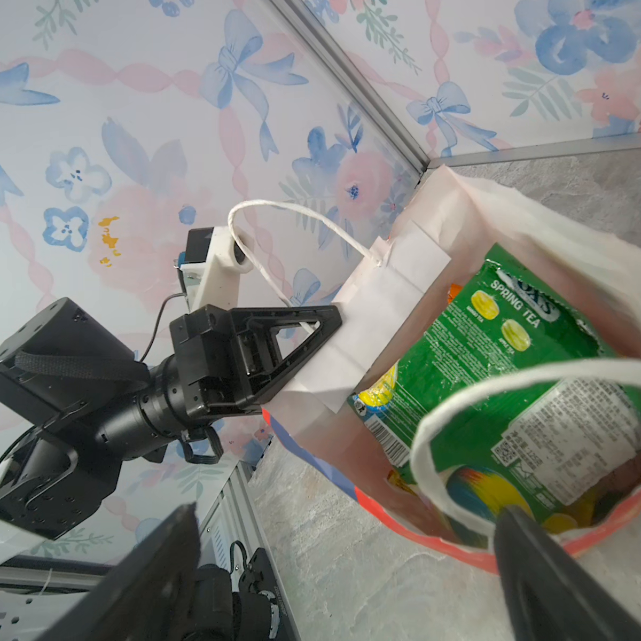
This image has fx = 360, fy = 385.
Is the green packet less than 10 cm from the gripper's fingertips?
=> No
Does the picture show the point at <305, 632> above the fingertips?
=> No
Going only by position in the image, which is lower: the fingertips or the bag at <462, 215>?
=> The fingertips
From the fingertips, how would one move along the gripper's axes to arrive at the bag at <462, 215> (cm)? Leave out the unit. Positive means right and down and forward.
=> +7.6, -4.1, +17.0
